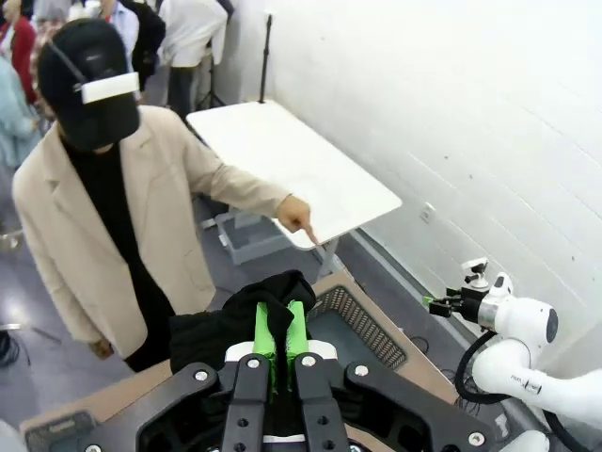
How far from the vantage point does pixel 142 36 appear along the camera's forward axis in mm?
1879

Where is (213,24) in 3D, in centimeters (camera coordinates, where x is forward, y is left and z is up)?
(258.4, 76.4, 181.1)

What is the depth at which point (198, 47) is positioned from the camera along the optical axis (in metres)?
2.67

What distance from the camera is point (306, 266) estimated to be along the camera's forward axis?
7.681 feet

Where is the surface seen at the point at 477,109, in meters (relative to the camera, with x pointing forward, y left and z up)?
(1.470, -0.882, 0.590)

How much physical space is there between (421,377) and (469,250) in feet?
3.72

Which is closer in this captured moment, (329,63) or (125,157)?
(125,157)

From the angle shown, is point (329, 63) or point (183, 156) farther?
point (329, 63)

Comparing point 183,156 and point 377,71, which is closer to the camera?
point 183,156

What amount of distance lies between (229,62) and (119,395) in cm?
349.9

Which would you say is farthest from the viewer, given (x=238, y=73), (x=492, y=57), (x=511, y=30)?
(x=238, y=73)

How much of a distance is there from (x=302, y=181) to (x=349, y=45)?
1121 mm

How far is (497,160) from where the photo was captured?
148.0 cm

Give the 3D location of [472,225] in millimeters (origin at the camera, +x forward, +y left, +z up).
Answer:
(1743, -964, 17)

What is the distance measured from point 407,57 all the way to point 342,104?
665mm

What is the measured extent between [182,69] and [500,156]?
9.273 feet

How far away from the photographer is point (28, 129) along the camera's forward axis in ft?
4.13

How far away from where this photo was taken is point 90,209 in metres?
0.61

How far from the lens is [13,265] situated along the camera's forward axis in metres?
1.91

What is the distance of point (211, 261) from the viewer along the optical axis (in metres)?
2.25

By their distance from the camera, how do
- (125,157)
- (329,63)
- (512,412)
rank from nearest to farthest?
(125,157), (512,412), (329,63)

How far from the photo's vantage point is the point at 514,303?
0.59 m

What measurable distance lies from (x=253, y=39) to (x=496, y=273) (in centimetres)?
279.5
